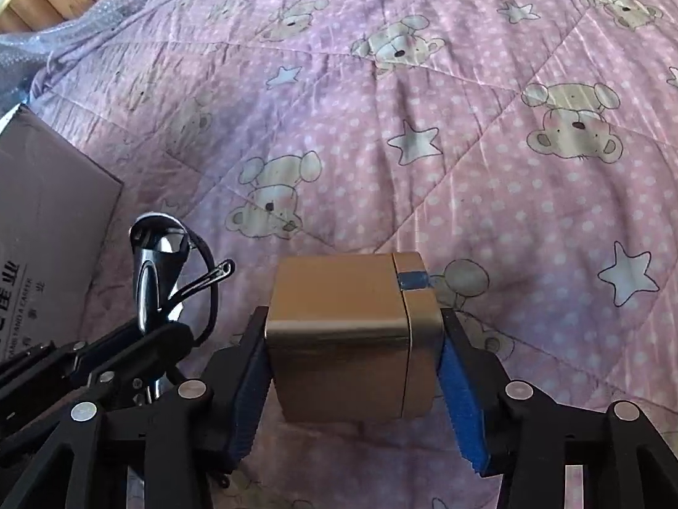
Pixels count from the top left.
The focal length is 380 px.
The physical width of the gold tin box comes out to 5.1 cm.
